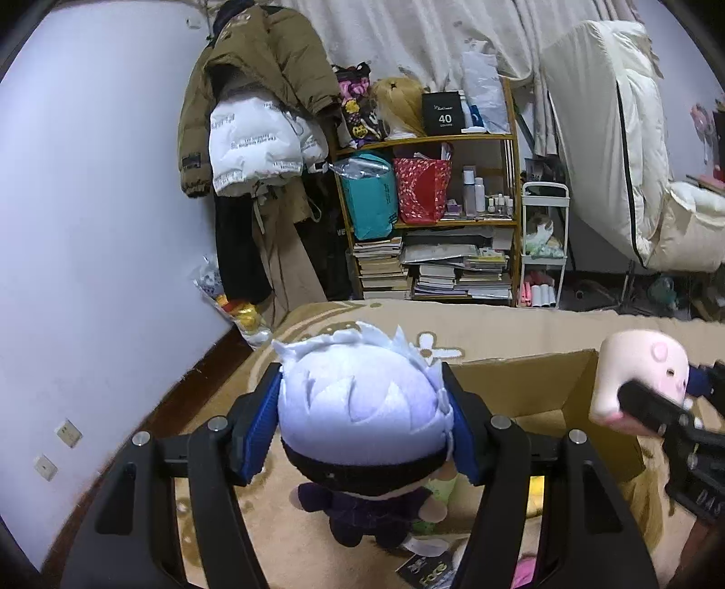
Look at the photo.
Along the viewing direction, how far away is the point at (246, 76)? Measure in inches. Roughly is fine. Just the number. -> 22
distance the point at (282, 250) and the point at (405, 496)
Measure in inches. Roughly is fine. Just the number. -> 42
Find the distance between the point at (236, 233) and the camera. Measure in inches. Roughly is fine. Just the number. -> 37
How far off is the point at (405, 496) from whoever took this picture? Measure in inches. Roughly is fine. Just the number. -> 3
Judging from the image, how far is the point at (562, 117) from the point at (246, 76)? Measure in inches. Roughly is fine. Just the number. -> 41
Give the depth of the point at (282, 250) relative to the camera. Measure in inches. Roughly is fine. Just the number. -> 43
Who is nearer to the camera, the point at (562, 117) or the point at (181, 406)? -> point at (562, 117)
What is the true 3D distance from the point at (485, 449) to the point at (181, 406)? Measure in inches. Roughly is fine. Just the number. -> 50
